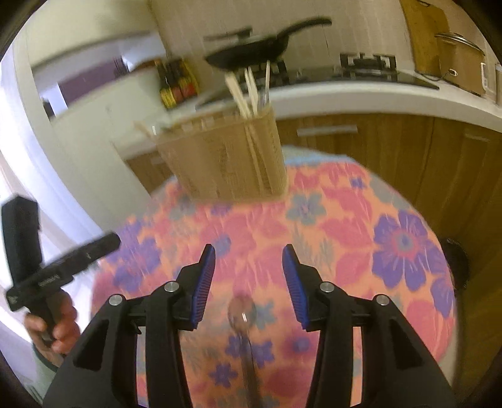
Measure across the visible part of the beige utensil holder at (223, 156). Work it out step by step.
Real span ≈ 14.9 cm
Opposite edges: (213, 113), (228, 201)
Span in the image = √((228 − 213)² + (201 − 113)²) = 89 px
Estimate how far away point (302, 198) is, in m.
0.291
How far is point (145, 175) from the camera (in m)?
0.669
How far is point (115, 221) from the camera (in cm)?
58.5
